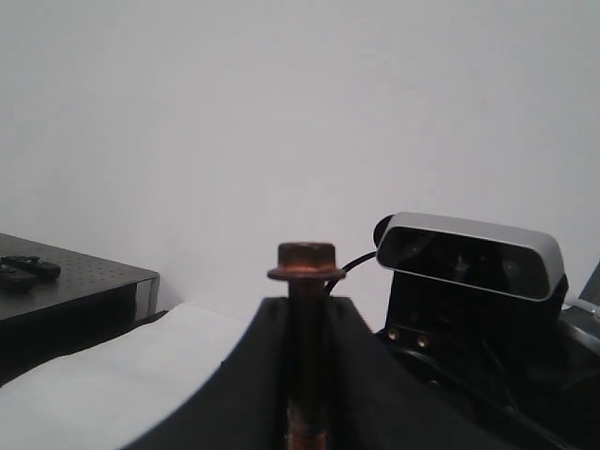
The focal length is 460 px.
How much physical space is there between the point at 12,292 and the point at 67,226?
272 mm

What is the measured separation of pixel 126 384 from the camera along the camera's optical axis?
548 mm

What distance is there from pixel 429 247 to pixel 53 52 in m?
0.902

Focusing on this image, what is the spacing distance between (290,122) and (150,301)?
0.399 meters

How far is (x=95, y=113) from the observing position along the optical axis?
2.805ft

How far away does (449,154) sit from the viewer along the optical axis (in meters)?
0.684

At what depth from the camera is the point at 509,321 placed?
183 millimetres

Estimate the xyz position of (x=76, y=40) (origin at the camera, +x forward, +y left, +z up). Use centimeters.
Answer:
(85.4, 40.9, 30.0)

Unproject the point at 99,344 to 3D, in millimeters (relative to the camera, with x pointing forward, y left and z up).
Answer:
(639, 275, -191)

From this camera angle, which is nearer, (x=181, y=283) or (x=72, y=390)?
(x=72, y=390)

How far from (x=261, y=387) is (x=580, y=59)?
0.710 meters

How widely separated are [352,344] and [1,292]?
2.255ft

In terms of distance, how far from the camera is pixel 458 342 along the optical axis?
0.648ft

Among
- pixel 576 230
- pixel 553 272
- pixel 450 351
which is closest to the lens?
pixel 553 272

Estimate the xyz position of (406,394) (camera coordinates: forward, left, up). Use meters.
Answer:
(0.074, -0.017, -0.030)

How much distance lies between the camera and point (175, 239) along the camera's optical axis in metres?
0.825

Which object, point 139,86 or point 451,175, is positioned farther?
point 139,86

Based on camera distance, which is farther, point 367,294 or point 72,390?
point 367,294

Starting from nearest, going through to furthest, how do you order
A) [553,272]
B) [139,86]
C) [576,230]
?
1. [553,272]
2. [576,230]
3. [139,86]

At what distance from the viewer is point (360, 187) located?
72.3 centimetres

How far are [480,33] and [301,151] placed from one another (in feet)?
1.020

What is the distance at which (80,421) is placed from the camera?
1.537ft

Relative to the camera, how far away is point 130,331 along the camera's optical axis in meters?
0.693
